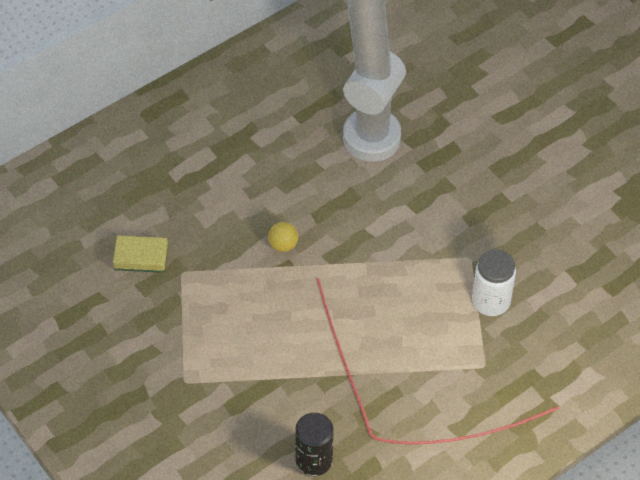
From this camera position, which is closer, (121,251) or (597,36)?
(121,251)

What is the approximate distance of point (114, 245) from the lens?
11.388 ft

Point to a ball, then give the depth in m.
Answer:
[283, 236], 3.422 m

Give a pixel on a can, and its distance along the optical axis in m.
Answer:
[314,444], 3.098 m

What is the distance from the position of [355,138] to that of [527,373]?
0.602 m

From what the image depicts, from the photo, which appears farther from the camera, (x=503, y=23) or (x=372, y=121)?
(x=503, y=23)

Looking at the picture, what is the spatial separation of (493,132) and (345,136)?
0.302 meters

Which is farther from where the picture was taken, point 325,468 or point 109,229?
point 109,229

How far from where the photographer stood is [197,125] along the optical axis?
363.6cm

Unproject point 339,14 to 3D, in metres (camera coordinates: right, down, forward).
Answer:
(0.041, -0.475, 3.804)

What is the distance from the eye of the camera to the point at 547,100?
3678mm

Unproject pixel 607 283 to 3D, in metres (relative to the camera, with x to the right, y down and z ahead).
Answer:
(0.546, 0.083, 3.430)

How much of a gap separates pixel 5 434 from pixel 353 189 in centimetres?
111.7

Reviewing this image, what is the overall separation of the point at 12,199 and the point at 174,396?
552mm

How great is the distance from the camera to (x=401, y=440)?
3.238 meters

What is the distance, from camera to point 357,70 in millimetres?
3417

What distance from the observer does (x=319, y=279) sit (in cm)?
342.5

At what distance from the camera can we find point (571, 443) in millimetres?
3237

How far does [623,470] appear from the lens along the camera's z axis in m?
4.088
